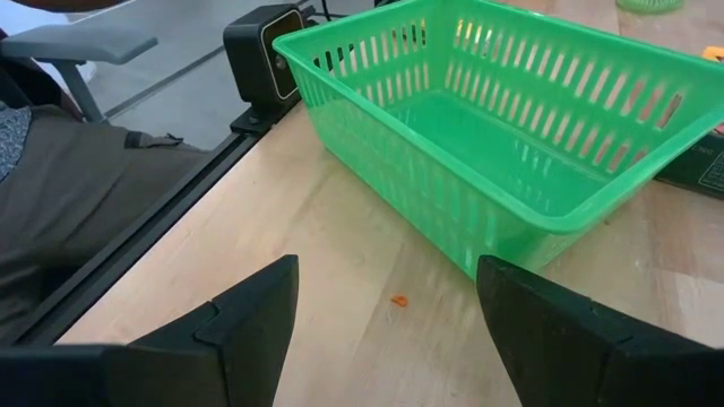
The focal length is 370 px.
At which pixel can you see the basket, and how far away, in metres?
(475, 135), 0.203 metres

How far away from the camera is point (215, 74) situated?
2.015m

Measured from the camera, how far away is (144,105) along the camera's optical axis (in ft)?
5.940

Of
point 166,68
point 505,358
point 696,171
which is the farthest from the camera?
point 166,68

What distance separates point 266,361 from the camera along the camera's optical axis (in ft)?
0.262

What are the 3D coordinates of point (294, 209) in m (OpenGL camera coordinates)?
(-0.030, -0.002, -0.172)

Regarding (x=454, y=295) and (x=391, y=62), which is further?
(x=391, y=62)

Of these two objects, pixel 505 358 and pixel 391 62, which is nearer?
pixel 505 358

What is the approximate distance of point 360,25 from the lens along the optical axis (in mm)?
189

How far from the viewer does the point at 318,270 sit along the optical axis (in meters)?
0.146

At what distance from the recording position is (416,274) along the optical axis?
14.0cm

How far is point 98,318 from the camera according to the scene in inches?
5.41

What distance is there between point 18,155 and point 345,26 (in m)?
0.538

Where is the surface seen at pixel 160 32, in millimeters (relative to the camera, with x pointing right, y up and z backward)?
(-1374, 1203, -2517)

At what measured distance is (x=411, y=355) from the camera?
11.8 centimetres

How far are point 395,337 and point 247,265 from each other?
6.7cm

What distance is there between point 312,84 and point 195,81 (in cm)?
209.4

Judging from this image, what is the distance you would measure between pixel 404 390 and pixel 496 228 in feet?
0.183
